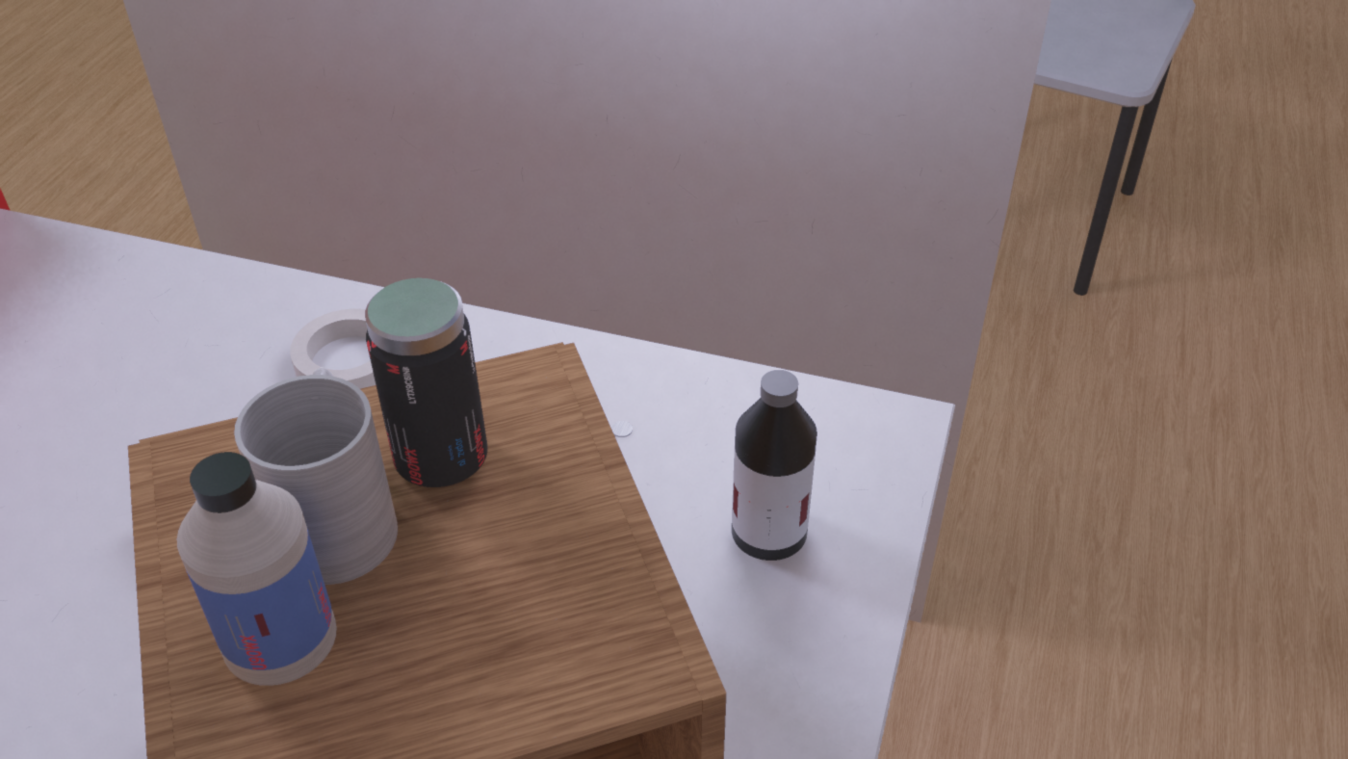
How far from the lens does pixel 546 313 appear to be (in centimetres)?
183.1

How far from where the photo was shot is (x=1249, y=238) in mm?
2739

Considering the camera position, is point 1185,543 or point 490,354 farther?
point 1185,543

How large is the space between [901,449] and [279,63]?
3.154ft

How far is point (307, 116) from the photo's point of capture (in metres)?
1.718

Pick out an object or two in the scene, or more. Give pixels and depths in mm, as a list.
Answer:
- bottle (255, 573): 669 mm
- jar (427, 381): 768 mm

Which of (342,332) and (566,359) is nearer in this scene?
(566,359)

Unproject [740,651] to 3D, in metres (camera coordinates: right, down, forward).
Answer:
(0.055, 0.223, 1.075)

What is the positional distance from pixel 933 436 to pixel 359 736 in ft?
2.285

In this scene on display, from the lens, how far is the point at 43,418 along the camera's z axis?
127.4 cm

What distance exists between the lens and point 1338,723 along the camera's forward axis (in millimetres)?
1908

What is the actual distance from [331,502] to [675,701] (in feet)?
0.729

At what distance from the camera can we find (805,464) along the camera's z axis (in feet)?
3.514

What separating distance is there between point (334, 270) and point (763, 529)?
101.2 cm

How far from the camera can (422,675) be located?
2.418ft

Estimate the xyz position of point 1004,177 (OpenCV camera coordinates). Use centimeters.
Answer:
(37.0, -22.6, 146.7)

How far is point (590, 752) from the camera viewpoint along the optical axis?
993 mm
